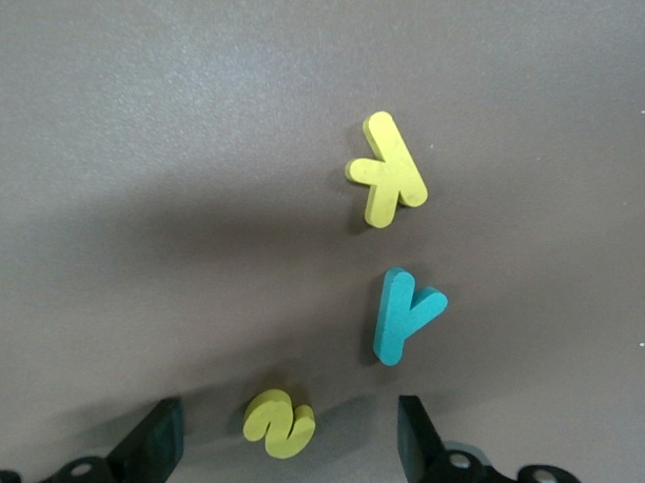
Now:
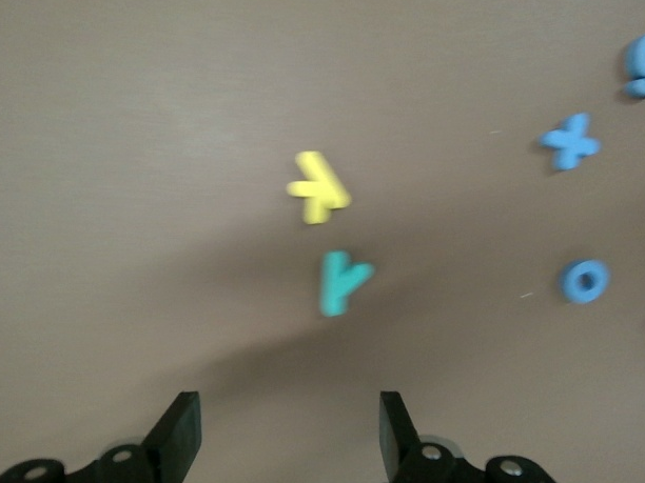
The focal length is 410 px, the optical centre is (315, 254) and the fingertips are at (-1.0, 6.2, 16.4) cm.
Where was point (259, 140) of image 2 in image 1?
[302, 88]
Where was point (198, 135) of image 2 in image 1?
[206, 69]
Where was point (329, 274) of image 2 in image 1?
[392, 303]
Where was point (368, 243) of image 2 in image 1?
[442, 262]
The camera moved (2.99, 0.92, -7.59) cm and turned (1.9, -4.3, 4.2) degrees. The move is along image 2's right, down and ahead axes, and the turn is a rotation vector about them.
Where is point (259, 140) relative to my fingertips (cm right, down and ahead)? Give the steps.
Match in image 1: (302, 88)
Lens distortion: small
Corrected for the turn = (302, 88) rotated by (-1.9, 4.3, -4.2) degrees = (321, 104)
Parallax in x = 321 - 259 = 62 px
Pixels from centre = 321 - 315 = 6 px
Depth = (focal length * move right - pixels from centre * move ahead) / parallax = (410 * 2.99 - 6 * (-7.59)) / 62 = (1225.9 - (-45.54)) / 62 = 1271.44 / 62 = 20.5 cm
Right of the camera = (x - centre x) * depth / focal length = (259 - 315) * 20.5 / 410 = -2.8 cm
Down from the camera = (y - centre y) * depth / focal length = (140 - 254) * 20.5 / 410 = -5.7 cm
Offset = (right, down, depth) - fingertips = (-2.8, -5.7, 20.5) - (-1.0, 6.2, 16.4) = (-1.8, -11.9, 4.1) cm
Between the fingers? no
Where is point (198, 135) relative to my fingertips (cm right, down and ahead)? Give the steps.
Match in image 1: (206, 69)
Lens distortion: small
Corrected for the turn = (206, 69) rotated by (-1.9, 4.3, -4.2) degrees = (227, 95)
Parallax in y = 95 - 135 = -40 px
Pixels from centre = 95 - 254 = -159 px
Depth = (focal length * move down - pixels from centre * move ahead) / parallax = (410 * 0.92 - (-159) * (-7.59)) / (-40) = (377.2 - 1206.81) / (-40) = -829.61 / (-40) = 20.7 cm
Right of the camera = (x - centre x) * depth / focal length = (198 - 315) * 20.7 / 410 = -5.9 cm
Down from the camera = (y - centre y) * depth / focal length = (135 - 254) * 20.7 / 410 = -6.0 cm
Offset = (right, down, depth) - fingertips = (-5.9, -6.0, 20.7) - (-1.0, 6.2, 16.4) = (-4.9, -12.2, 4.3) cm
Between the fingers? no
